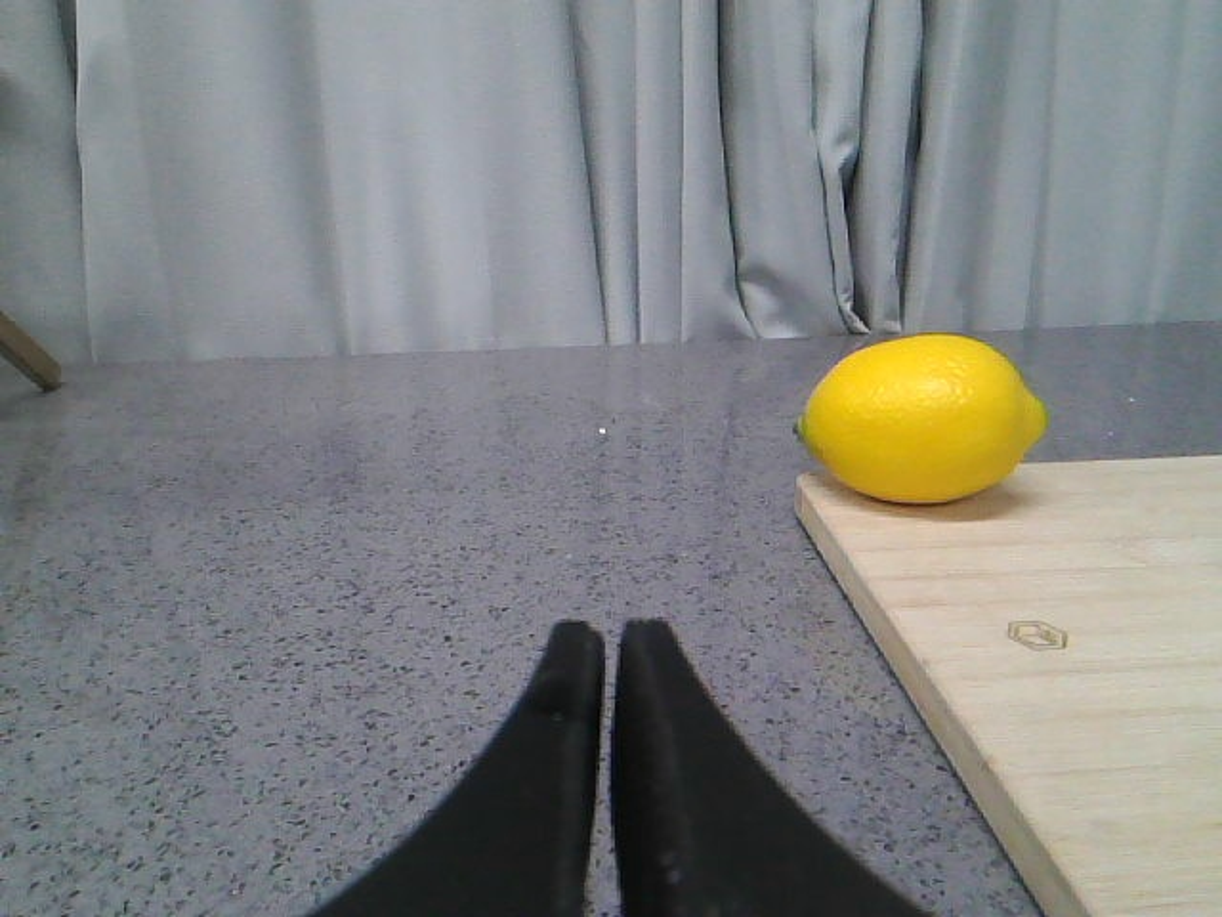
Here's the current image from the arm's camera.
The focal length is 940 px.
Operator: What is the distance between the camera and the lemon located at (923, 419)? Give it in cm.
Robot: Around 34 centimetres
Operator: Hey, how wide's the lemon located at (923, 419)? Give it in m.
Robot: Around 0.07 metres
